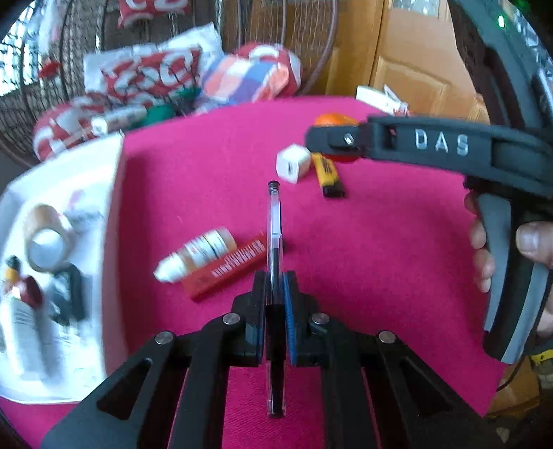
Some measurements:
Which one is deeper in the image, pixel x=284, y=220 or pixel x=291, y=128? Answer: pixel x=291, y=128
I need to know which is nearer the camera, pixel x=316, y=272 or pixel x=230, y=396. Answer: pixel x=230, y=396
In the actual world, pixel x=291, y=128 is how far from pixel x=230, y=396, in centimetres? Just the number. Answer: 34.6
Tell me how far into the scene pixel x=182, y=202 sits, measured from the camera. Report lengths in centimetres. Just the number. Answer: 19.3
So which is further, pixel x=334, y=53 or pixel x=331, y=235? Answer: pixel x=334, y=53
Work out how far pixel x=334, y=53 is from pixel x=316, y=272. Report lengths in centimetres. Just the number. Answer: 75.1
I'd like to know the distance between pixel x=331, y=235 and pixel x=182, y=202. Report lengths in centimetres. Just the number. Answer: 14.0
